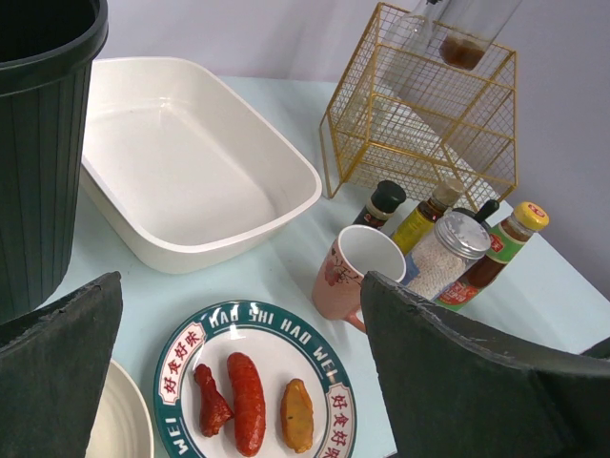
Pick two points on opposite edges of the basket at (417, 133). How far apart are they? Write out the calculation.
Actual size ~ 33.0 cm
Opposite edges: (331, 98), (515, 113)
Size in the image = sqrt((515 - 331)**2 + (113 - 98)**2) = 185 px
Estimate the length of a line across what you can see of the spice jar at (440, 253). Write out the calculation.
Actual size ~ 5.6 cm
Opposite edges: (424, 237), (461, 274)
Size in the image = sqrt((461 - 424)**2 + (274 - 237)**2) = 52 px
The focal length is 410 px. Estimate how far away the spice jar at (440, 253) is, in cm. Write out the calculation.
Depth = focal length * actual size / size in the image = 410 * 5.6 / 52 = 44.2 cm
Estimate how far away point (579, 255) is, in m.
0.77
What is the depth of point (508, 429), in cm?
6.7
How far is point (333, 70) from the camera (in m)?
0.95
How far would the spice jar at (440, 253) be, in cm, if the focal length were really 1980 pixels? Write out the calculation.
Depth = focal length * actual size / size in the image = 1980 * 5.6 / 52 = 213.2 cm
